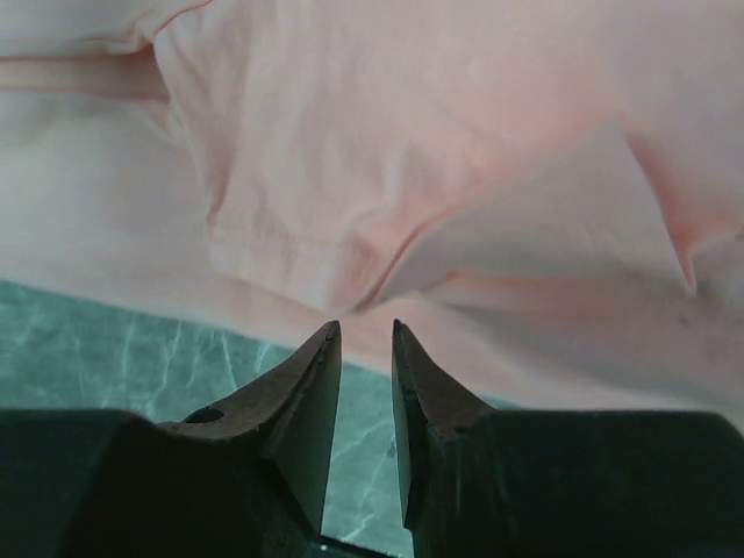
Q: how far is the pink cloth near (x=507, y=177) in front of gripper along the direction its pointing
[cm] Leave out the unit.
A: 4.8
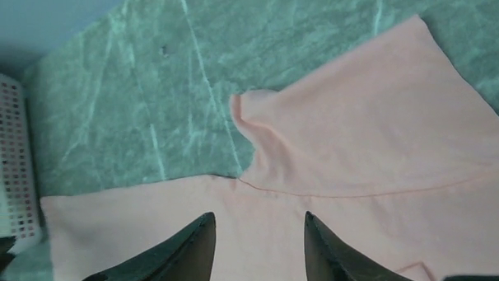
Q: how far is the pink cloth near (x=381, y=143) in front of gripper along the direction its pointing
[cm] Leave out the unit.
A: 10.9
